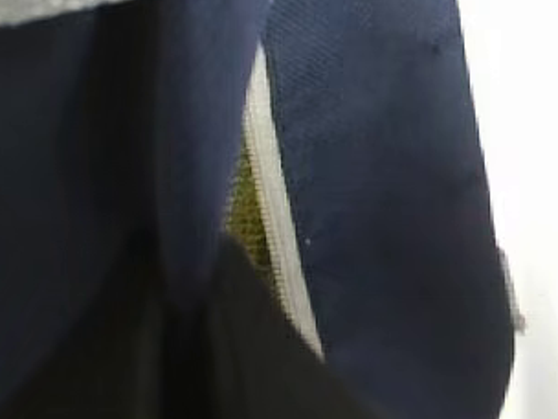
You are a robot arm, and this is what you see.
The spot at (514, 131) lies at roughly 23.2 inches from the camera.
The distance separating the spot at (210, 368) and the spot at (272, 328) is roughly 0.3 inches.
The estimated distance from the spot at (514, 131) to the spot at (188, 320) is 20.1 inches.
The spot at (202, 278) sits 4.1 inches from the camera.
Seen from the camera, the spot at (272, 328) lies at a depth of 3.7 inches.
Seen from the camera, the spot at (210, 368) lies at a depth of 3.6 inches.
